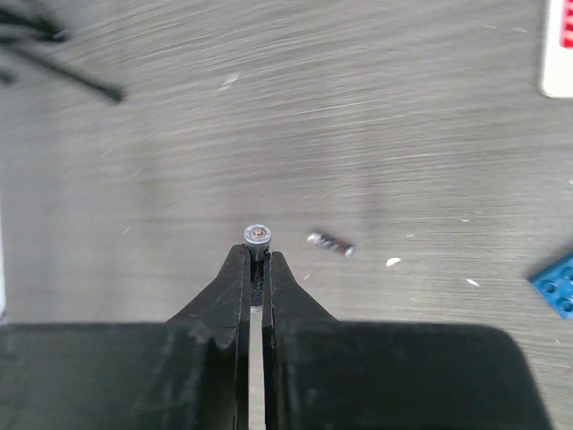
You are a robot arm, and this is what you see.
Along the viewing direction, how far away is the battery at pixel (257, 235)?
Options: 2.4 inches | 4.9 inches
4.9 inches
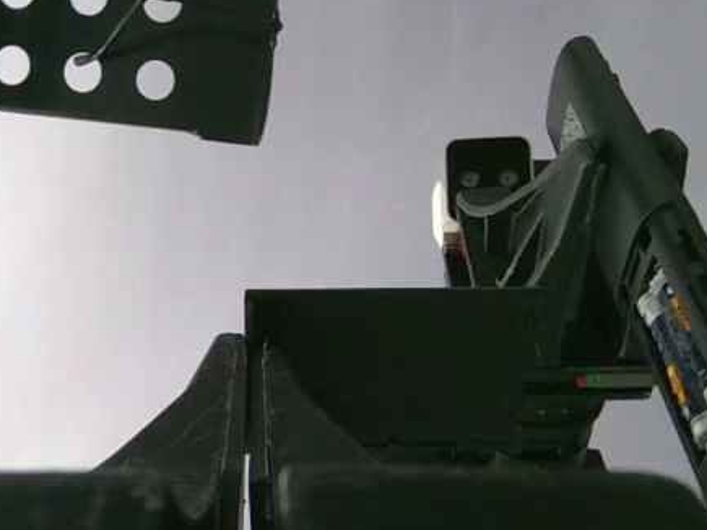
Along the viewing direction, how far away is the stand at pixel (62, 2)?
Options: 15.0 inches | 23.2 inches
15.0 inches
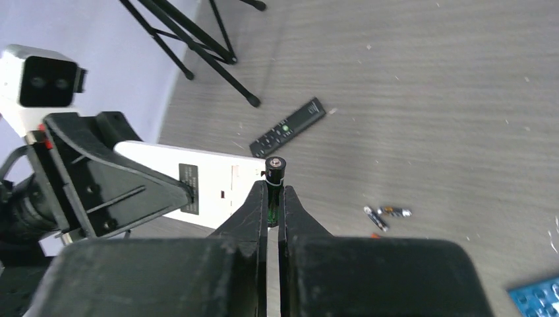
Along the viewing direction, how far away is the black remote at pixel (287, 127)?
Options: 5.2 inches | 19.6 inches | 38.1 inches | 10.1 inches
19.6 inches
